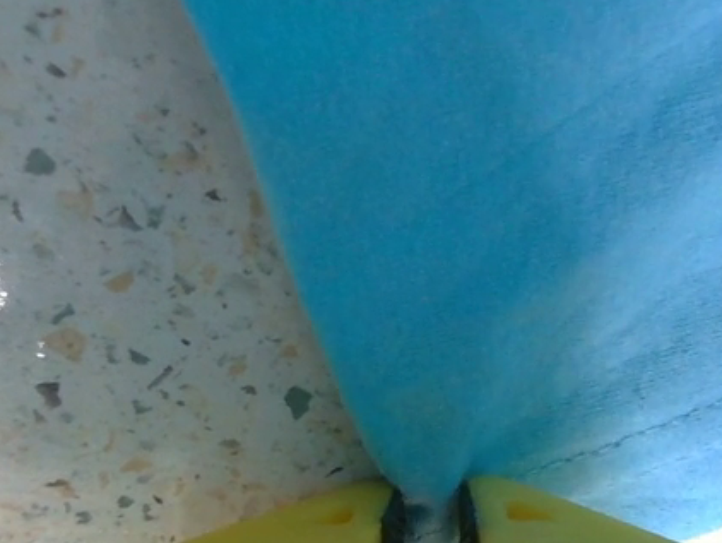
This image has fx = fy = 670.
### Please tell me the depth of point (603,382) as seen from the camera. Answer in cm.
8.6 cm

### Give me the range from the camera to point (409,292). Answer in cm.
7.7 cm

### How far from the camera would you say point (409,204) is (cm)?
7.3 cm

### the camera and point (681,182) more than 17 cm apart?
no

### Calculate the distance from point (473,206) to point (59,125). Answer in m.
0.043 m

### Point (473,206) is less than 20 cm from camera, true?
yes

